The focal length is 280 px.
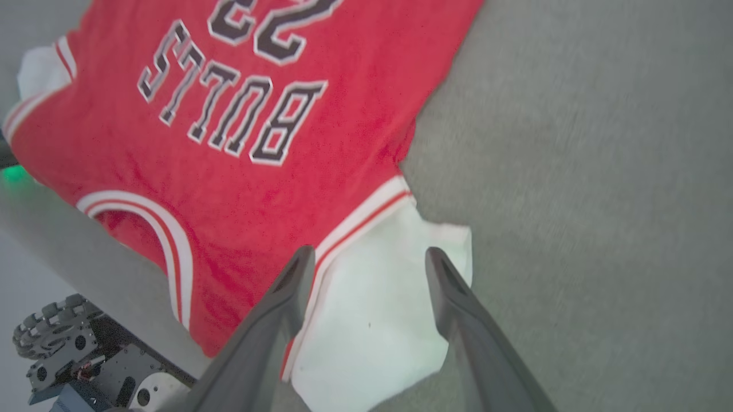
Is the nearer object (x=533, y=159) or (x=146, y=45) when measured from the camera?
(x=533, y=159)

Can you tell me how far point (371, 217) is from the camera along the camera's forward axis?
176mm

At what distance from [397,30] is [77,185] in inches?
11.03

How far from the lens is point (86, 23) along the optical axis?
25.1 centimetres

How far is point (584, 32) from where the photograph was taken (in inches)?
7.88

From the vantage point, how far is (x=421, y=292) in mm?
172

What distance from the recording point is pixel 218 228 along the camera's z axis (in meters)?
0.20

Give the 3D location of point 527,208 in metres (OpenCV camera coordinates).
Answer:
(0.105, 0.001, 0.183)

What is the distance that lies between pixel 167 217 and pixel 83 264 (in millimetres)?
124

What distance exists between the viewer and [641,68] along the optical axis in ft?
0.63

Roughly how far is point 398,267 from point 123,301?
9.31 inches

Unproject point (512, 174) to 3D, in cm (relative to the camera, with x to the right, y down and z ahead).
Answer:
(9.7, -2.1, 18.7)

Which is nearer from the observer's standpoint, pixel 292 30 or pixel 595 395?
pixel 595 395

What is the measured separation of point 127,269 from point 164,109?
0.14m

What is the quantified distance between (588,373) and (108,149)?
0.38 meters

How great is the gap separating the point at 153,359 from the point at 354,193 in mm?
425

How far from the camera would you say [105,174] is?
22.2 cm

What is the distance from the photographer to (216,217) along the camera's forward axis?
20.3 cm

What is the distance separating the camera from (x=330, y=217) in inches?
7.35

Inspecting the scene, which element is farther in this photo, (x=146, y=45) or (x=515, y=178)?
(x=146, y=45)

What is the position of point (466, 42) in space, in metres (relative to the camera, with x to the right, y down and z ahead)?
(0.075, -0.121, 0.207)
